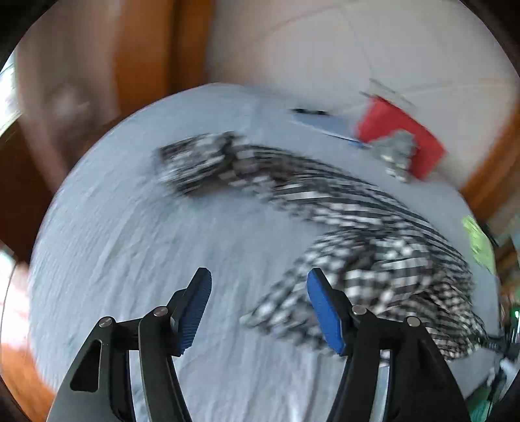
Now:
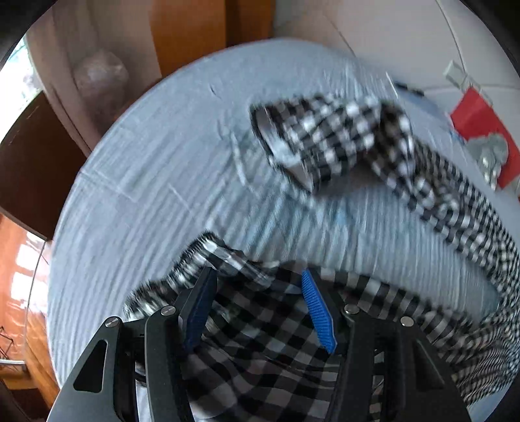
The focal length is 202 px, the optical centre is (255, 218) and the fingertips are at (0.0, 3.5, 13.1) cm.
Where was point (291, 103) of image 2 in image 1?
[175, 146]
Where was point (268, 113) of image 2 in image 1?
[162, 153]
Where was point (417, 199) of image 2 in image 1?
[258, 190]
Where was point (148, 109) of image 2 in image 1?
[98, 153]
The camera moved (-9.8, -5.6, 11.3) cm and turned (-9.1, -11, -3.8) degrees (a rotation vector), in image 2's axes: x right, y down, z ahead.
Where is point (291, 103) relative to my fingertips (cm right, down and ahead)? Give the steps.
Match in image 1: (175, 146)
Lens distortion: too large to triangulate
Depth ≈ 16.8 cm
Right of the camera ≈ 3.4 cm
Down from the camera ≈ -10.9 cm
From the fingertips = (right, down, depth) − fingertips = (3.4, -10.9, 16.8) − (0.0, 3.5, 13.1) = (3.4, -14.4, 3.7) cm
Between the fingers? no
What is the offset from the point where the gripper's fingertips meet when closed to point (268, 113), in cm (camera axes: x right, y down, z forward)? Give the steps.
Match in image 1: (162, 153)
Lens distortion: too large to triangulate
Depth ≈ 16.5 cm
Right of the camera ≈ 1.1 cm
Down from the camera ≈ -9.5 cm
From the fingertips = (right, down, depth) − fingertips = (1.1, -9.5, 16.5) − (0.0, 3.5, 13.1) = (1.1, -13.0, 3.4) cm
Between the fingers? no
